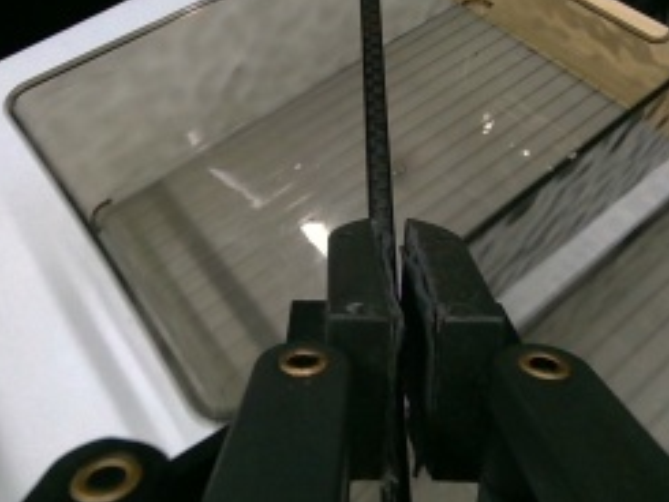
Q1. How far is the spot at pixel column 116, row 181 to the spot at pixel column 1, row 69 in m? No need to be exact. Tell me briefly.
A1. Straight line: 0.14m.

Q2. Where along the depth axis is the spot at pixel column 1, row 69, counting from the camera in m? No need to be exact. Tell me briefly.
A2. Close to 0.34m.

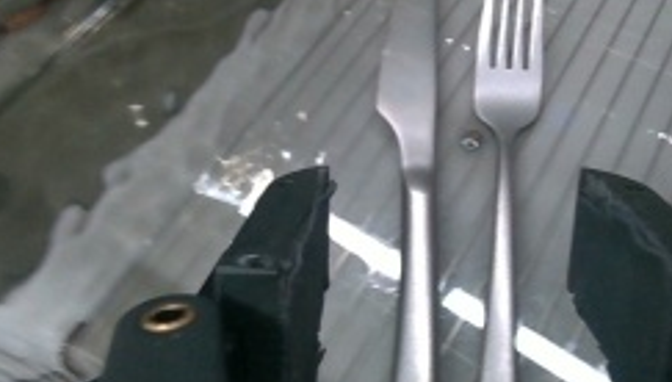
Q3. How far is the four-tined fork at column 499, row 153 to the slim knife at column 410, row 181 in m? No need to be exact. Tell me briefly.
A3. Straight line: 0.03m.

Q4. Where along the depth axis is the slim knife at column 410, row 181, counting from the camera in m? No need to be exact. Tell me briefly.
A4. Close to 0.20m.

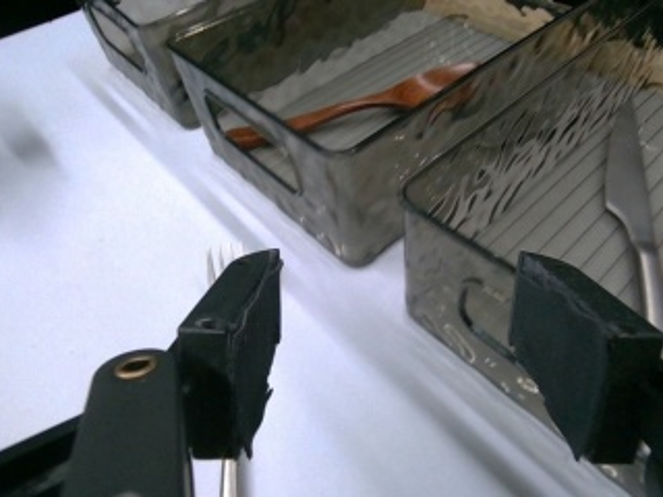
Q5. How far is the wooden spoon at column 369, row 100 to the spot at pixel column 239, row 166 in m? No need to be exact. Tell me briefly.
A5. Straight line: 0.10m.

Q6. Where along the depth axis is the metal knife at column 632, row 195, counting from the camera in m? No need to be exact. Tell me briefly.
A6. Close to 0.24m.

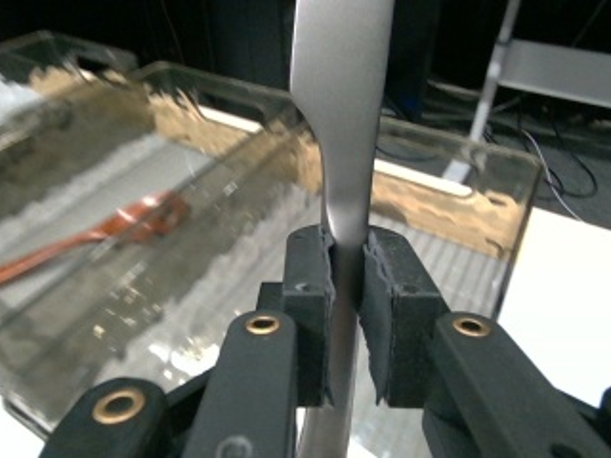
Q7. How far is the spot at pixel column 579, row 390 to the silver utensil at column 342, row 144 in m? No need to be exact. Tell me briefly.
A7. Straight line: 0.23m.

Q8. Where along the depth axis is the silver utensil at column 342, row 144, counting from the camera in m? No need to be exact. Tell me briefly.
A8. Close to 0.08m.

